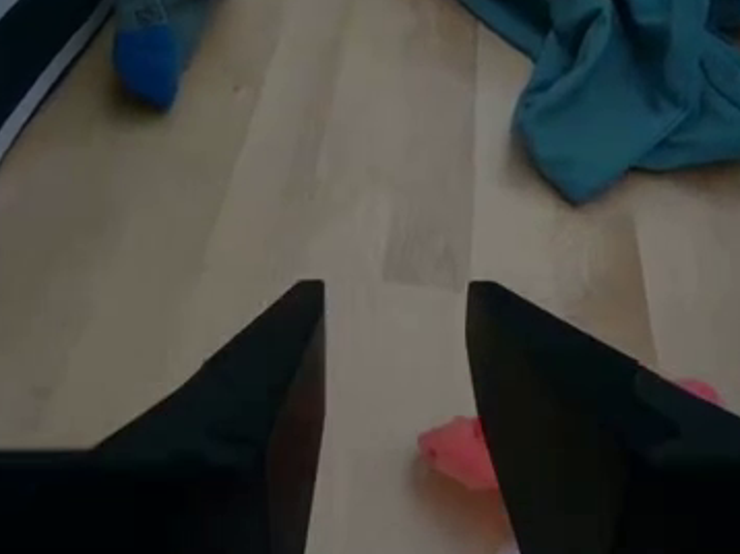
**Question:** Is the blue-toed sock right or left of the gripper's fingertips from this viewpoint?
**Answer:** left

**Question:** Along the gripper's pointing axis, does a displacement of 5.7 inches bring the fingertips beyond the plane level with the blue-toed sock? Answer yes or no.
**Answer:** no

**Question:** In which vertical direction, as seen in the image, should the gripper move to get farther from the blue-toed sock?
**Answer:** down

